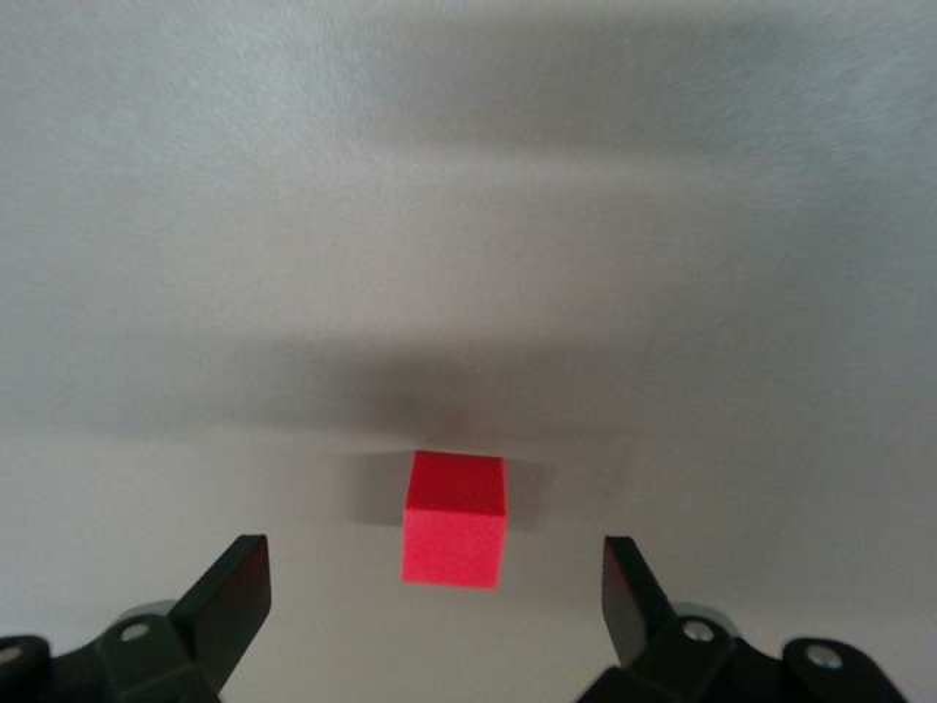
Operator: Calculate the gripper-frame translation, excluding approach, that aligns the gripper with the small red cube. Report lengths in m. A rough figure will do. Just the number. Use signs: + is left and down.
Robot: [0.00, -0.01]
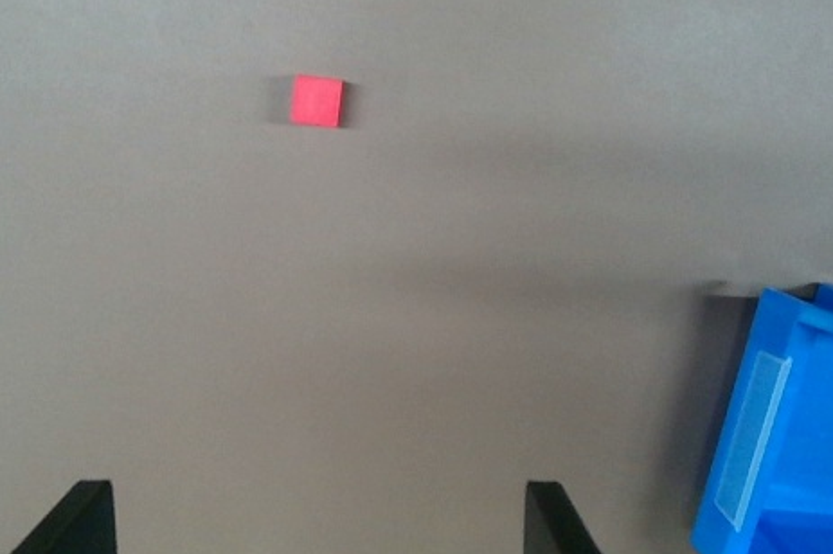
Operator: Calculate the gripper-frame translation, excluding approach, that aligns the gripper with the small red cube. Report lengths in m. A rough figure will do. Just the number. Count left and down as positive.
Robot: [0.03, -0.15]
